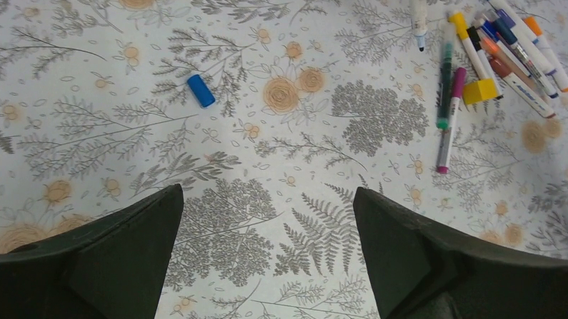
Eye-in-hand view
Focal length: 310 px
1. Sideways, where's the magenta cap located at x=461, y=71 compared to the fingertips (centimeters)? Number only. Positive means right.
24.5
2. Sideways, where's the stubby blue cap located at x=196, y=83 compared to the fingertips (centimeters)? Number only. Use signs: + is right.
-7.3
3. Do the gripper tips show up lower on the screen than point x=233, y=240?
no
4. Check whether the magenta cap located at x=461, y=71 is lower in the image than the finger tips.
no
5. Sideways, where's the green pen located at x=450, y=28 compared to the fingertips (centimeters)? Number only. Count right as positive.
24.1
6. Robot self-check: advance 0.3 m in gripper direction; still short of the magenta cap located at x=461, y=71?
no
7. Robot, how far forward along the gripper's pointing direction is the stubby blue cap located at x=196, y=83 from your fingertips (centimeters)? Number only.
16.9
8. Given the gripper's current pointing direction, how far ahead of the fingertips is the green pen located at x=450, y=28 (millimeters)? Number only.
313
